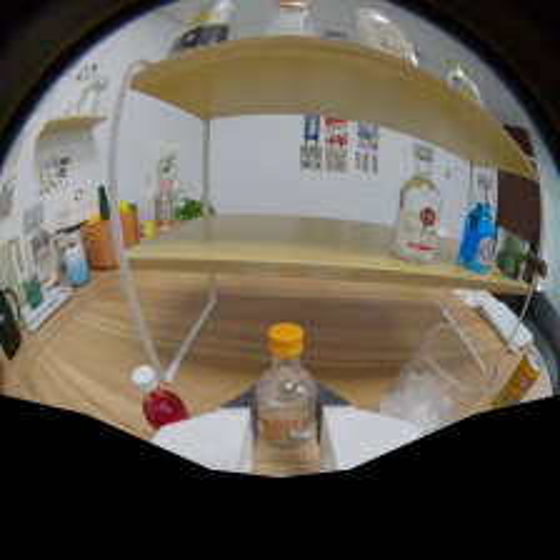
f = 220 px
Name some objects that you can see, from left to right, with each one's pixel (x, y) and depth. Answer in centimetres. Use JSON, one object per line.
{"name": "orange planter box", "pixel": [96, 238], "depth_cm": 44.9}
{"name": "red bottle white cap", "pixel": [146, 381], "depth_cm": 11.1}
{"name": "yellow can", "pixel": [146, 228], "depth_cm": 56.4}
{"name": "green potted plant", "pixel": [191, 208], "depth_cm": 122.0}
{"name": "clear glass liquor bottle", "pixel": [418, 208], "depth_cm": 13.0}

